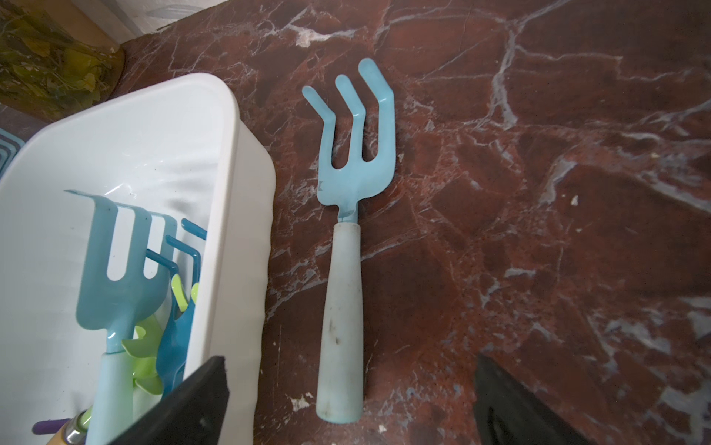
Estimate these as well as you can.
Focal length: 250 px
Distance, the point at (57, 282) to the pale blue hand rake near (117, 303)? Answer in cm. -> 12.1
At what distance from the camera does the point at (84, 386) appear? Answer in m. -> 0.212
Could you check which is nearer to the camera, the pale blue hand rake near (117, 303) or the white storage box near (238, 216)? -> white storage box
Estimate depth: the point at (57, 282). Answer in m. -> 0.230
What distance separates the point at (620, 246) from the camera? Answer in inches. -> 5.0
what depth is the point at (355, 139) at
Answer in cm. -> 19.1
